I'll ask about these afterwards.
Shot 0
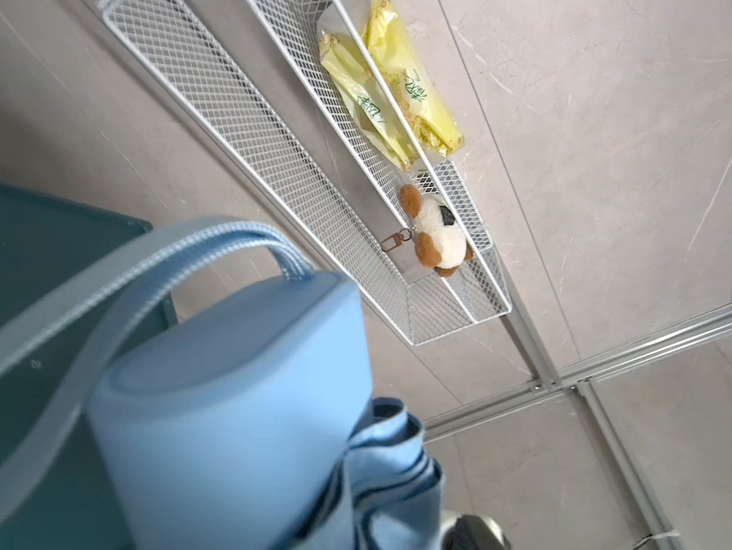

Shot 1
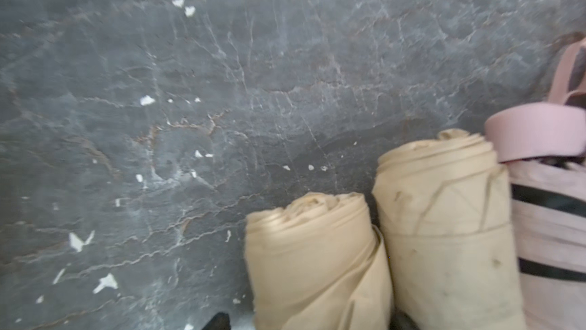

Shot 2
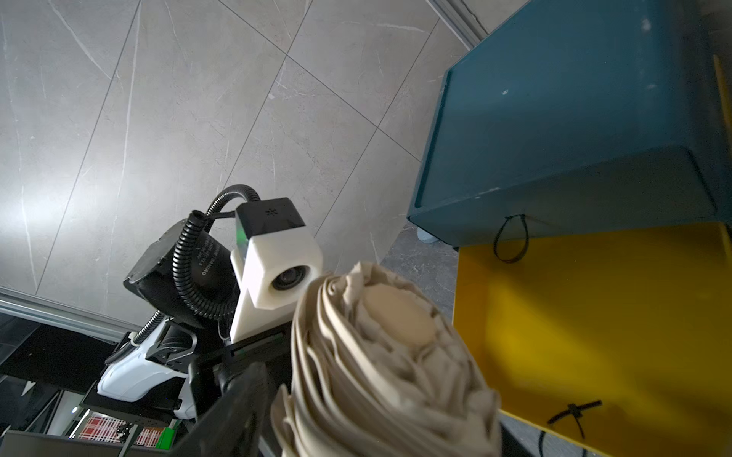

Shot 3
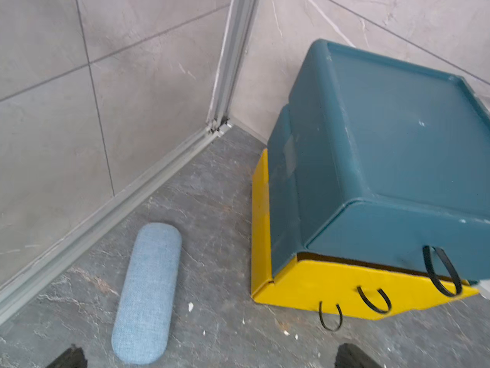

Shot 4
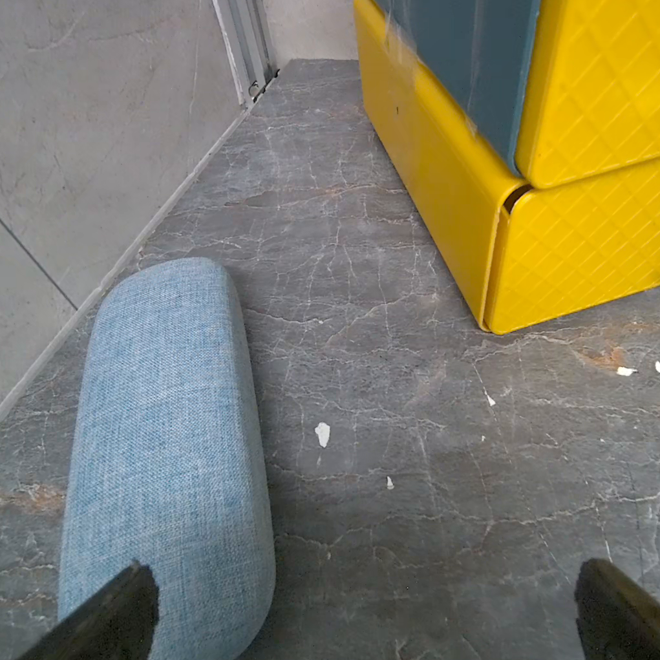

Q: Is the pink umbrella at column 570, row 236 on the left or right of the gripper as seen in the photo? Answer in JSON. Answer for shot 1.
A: {"estimate": "right"}
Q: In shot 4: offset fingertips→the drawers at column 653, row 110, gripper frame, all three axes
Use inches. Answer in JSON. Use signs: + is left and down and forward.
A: {"left_in": -3.3, "down_in": -3.5, "forward_in": 3.1}
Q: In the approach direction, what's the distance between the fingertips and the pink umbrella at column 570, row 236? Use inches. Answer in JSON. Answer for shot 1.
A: {"estimate_in": 0.7}
